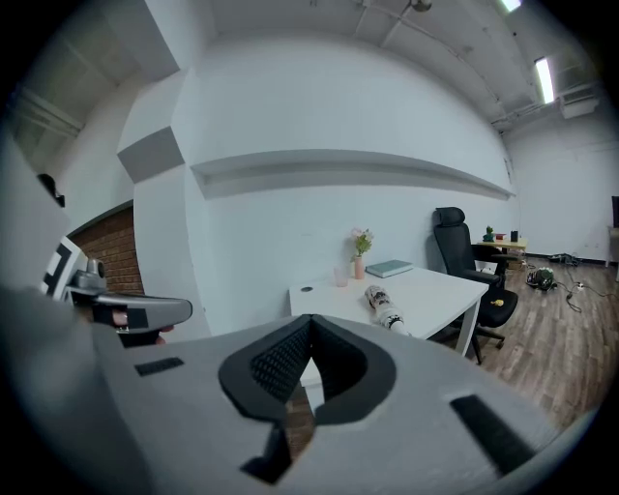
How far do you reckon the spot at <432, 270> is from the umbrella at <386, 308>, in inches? 42.5 inches
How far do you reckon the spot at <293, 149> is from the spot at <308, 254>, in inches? 23.2 inches
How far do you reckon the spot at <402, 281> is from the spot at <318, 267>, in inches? 18.8 inches
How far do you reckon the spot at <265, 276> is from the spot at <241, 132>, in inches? 32.1 inches
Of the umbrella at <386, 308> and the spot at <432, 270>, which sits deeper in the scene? the spot at <432, 270>
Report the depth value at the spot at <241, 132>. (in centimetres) 61.6 centimetres
